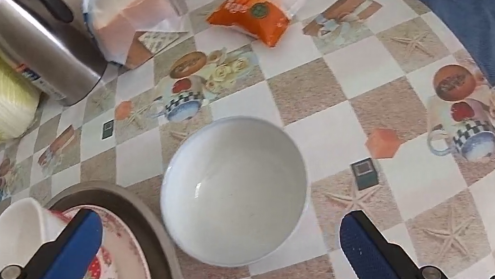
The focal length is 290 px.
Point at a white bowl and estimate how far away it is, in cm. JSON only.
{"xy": [235, 182], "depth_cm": 24.5}
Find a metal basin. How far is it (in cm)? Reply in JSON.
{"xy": [164, 274], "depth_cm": 19.1}
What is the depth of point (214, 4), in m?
0.41
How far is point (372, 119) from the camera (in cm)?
23.7
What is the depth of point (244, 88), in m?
0.31
